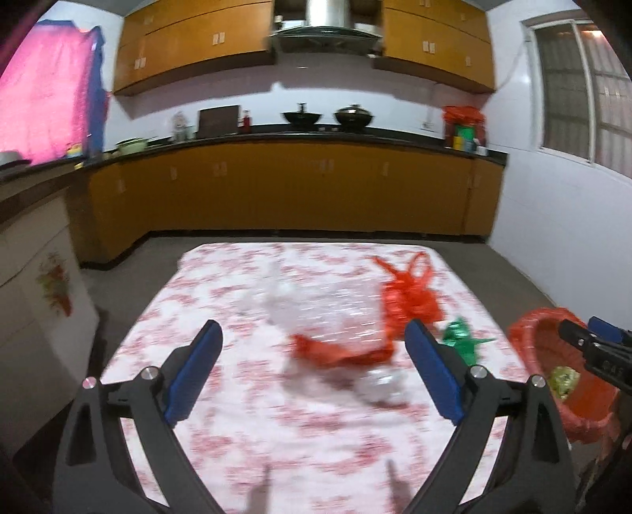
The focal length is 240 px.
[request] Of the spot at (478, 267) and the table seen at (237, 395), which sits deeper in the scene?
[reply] the spot at (478, 267)
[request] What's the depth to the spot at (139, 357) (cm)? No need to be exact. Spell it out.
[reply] twenty-three centimetres
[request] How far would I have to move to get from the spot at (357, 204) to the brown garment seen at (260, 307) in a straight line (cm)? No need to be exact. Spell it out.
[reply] not in the image
